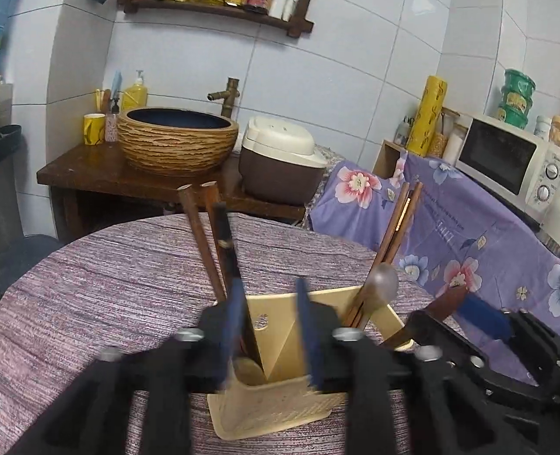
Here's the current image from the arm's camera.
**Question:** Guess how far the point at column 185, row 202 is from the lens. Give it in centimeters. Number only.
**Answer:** 14

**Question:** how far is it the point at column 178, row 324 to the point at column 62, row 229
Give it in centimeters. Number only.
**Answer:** 74

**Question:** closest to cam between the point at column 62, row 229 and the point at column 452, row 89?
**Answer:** point at column 62, row 229

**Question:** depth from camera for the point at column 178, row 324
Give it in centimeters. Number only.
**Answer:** 31

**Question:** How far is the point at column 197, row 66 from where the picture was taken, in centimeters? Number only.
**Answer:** 86

